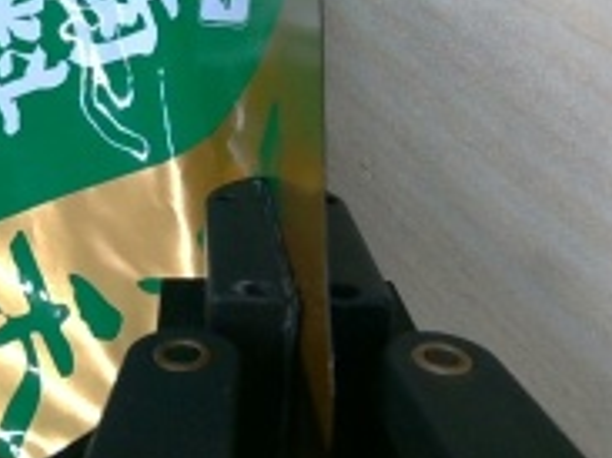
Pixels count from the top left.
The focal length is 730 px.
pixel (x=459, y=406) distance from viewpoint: 6.7 cm
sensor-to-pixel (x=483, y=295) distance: 11.8 cm
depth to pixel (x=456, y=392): 6.8 cm
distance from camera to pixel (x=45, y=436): 11.9 cm
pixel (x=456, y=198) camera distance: 12.1 cm
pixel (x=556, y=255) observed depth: 11.7 cm
